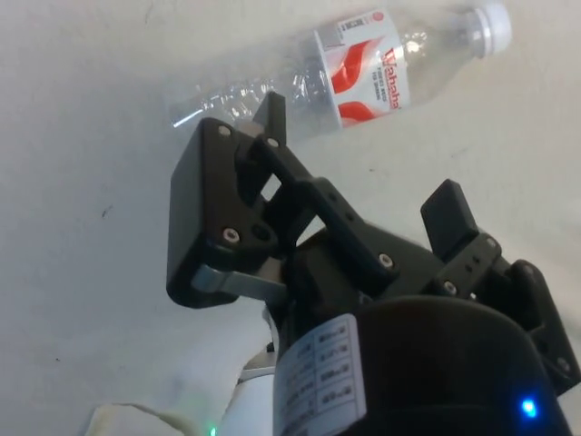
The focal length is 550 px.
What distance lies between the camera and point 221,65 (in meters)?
0.394

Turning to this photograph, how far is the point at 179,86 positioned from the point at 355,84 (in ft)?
0.439

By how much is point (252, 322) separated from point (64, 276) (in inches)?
7.31

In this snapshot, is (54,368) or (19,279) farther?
(54,368)

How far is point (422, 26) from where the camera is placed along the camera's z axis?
0.341 meters

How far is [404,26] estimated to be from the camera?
343 mm

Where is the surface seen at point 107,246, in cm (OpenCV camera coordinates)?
(-16.3, 1.6, 49.1)

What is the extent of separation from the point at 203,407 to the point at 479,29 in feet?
1.548

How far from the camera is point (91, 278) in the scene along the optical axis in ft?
1.684

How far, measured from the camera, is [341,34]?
0.349 meters

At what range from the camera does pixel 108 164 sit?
1.438ft

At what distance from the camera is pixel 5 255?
1.601 feet

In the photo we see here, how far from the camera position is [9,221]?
1.525ft

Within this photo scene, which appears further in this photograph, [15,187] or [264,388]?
[264,388]

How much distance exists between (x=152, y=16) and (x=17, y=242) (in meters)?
0.237

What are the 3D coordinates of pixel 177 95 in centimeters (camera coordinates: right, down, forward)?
(-8.4, -9.7, 40.6)

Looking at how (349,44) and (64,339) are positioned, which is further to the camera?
(64,339)
